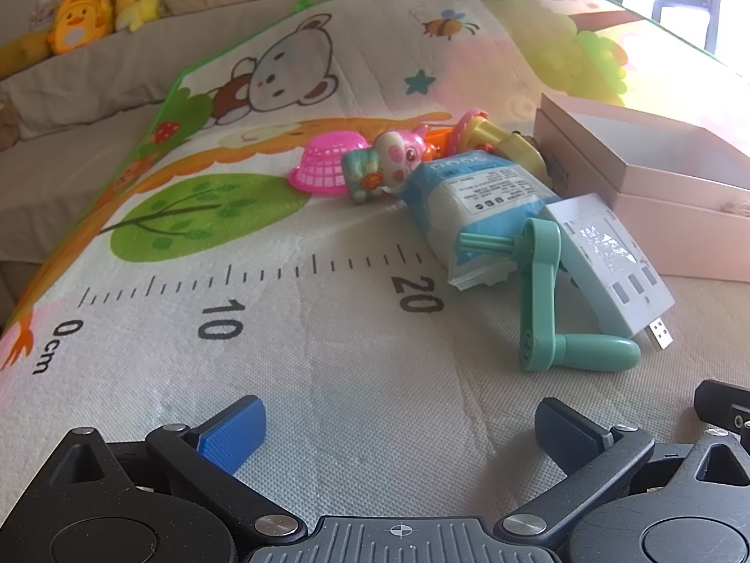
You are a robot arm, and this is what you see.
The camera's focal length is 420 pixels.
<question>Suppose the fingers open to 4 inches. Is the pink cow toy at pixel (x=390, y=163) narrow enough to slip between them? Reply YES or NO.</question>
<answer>YES</answer>
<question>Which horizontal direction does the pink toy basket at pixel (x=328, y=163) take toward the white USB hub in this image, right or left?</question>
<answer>right</answer>
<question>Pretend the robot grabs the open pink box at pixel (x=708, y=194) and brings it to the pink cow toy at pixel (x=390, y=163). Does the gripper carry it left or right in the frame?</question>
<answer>left</answer>
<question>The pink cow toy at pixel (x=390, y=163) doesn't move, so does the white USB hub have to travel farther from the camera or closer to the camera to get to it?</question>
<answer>farther</answer>
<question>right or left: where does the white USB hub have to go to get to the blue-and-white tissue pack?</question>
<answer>left</answer>
